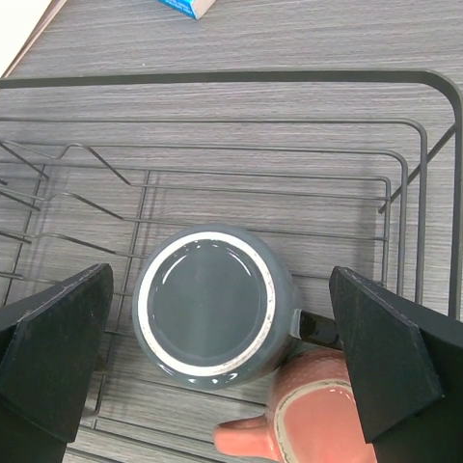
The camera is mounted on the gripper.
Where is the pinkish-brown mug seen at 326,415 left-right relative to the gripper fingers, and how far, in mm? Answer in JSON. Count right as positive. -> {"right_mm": 45}
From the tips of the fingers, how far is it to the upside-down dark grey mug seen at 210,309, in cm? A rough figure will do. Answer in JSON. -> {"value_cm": 4}
